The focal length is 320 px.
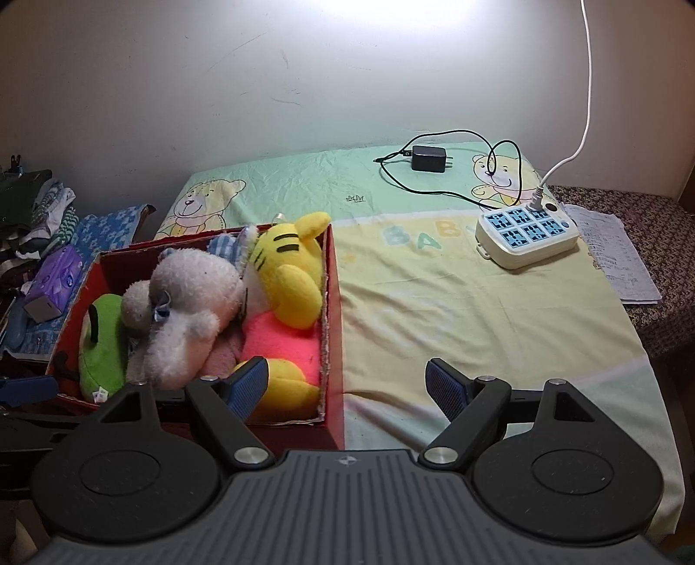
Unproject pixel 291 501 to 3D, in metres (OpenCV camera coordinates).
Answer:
(-0.010, 0.036, 0.044)

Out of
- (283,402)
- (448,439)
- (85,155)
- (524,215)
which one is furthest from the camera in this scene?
(85,155)

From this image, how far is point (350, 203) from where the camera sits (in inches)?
21.03

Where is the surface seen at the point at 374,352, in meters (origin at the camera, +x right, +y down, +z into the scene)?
(0.028, 0.078, 0.352)

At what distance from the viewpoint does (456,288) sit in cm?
39.9

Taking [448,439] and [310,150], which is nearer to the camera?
[448,439]

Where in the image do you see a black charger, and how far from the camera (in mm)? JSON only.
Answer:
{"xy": [430, 159], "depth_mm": 568}

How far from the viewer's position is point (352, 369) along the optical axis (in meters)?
0.34

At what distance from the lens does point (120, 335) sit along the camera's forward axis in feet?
0.86

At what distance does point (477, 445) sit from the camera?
0.199ft

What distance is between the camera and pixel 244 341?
25.6 cm

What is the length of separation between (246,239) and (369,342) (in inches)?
7.01

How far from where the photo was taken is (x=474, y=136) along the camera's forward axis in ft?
2.11

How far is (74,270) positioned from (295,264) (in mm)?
582

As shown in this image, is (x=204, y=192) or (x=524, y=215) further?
(x=204, y=192)

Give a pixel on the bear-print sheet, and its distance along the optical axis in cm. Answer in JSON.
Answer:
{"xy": [478, 313], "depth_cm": 37.3}

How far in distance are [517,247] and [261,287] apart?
33.7 cm

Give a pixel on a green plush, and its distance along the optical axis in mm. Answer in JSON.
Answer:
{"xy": [102, 348], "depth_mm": 244}

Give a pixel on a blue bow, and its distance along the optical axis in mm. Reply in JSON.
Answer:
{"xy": [161, 314], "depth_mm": 208}

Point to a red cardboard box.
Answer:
[335,330]

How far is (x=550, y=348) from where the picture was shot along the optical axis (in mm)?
328

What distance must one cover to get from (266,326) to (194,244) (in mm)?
145
